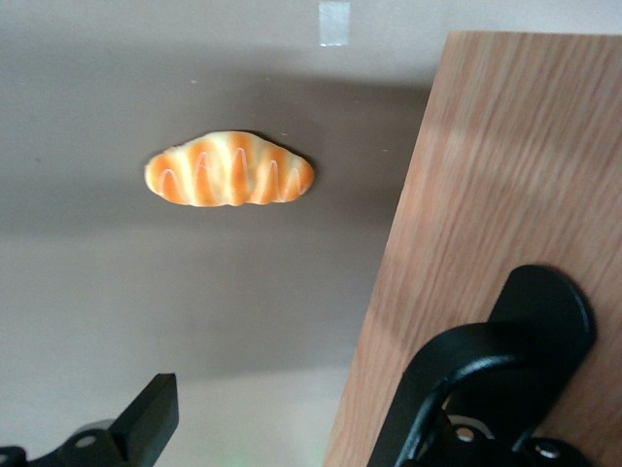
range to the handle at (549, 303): 4.2 in
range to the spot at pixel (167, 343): 16.2 in
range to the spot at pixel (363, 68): 12.5 in
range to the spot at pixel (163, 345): 16.2 in
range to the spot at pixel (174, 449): 19.6 in
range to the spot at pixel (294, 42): 11.6 in
